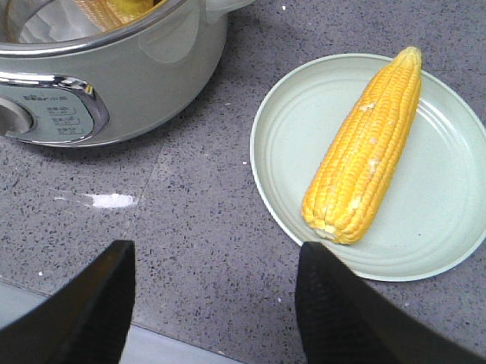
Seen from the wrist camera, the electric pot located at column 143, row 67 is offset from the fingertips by 49 millimetres left.
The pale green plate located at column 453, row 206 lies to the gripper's right.
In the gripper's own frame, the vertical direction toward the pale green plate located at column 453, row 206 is down.
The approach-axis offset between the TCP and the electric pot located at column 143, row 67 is 187 millimetres.
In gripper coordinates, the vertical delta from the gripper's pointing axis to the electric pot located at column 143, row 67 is 29 millimetres up.
